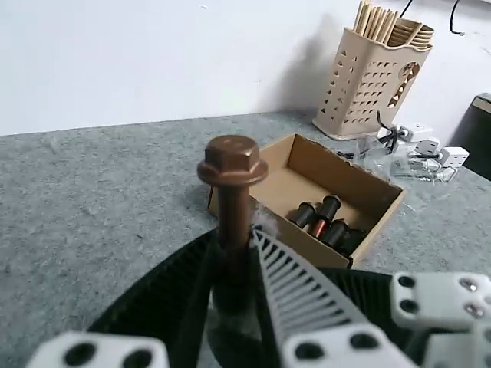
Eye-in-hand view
spatial distance the copper hex-head bolt located at (233, 164) to the beige utensil holder located at (375, 76) (mm) ... 470
the beige utensil holder located at (375, 76)_width (mm) ... 132
deeper of the beige utensil holder located at (375, 76) and the cardboard box located at (380, 222) ... beige utensil holder
front-most of the dark sleeve located at (228, 294), the copper hex-head bolt located at (233, 164) ... copper hex-head bolt
